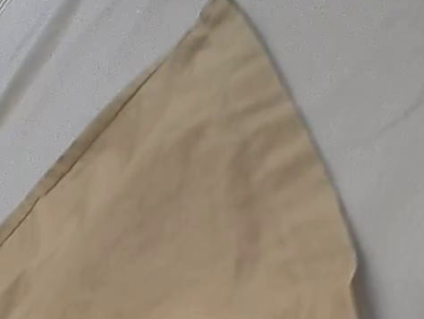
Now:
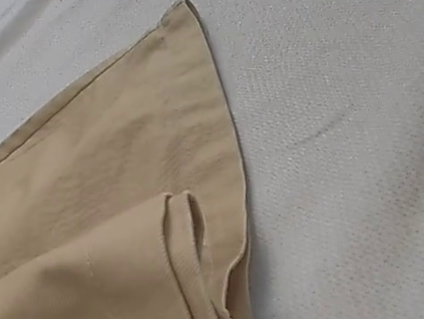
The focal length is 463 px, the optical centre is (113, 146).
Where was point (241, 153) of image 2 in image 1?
[317, 149]
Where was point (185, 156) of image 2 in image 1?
[254, 161]
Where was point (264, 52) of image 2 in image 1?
[322, 34]
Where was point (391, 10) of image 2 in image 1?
out of view
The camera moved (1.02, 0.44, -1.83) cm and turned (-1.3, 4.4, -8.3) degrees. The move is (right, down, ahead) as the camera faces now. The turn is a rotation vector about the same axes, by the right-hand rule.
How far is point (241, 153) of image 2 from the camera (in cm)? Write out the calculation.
Match in image 1: (317, 149)
Lens distortion: too large to triangulate
Estimated depth ≈ 18.2 cm
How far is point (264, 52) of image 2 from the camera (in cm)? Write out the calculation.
Match in image 1: (322, 34)
Lens distortion: too large to triangulate
Estimated depth ≈ 20.7 cm
